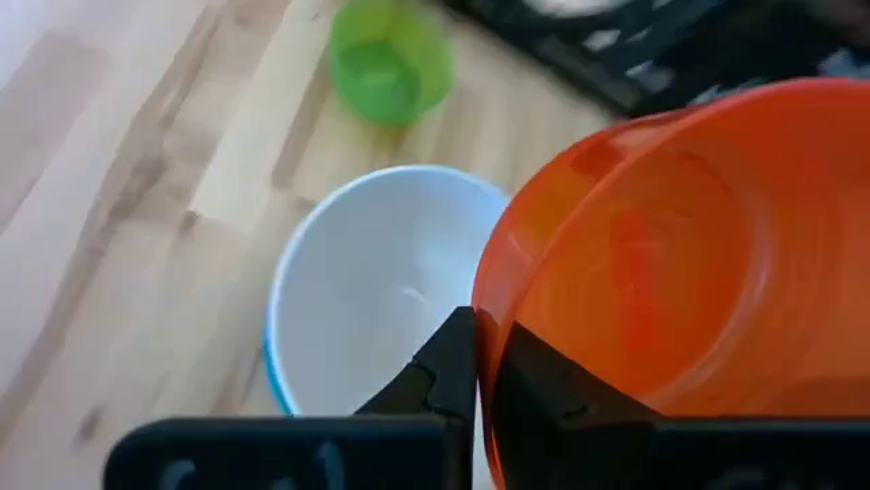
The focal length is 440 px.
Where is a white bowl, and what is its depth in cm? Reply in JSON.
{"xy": [385, 247], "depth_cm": 25.1}
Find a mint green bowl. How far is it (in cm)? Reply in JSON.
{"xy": [390, 59], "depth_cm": 44.3}
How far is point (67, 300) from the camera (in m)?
0.286
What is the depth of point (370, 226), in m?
0.233
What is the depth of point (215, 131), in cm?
35.3
